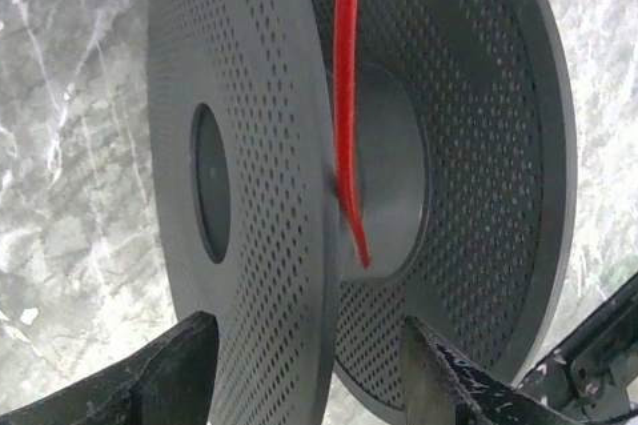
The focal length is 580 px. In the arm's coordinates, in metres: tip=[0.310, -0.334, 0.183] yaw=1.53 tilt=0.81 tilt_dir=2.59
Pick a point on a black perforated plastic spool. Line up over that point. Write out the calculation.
Black perforated plastic spool: at (235, 60)
Where the gripper would land: (306, 324)
Error right in the picture ≈ -0.009 m
Error up in the picture ≈ 0.068 m
Picture right, in the arm's axes = (cos(yaw), sin(yaw)) = (cos(1.53), sin(1.53)) = (0.041, 0.999)
Picture up, in the arm's axes = (-sin(yaw), cos(yaw)) = (-0.999, 0.041)
Move = error right × picture right + error up × picture up = -0.009 × (0.041, 0.999) + 0.068 × (-0.999, 0.041) = (-0.068, -0.006) m
New position = tip + move = (0.310, -0.334) + (-0.068, -0.006) = (0.242, -0.340) m
Distance to move = √((-0.068)² + (-0.006)²) = 0.068 m
Lined up already (within 0.02 m)? 0.068 ≥ 0.02, so no
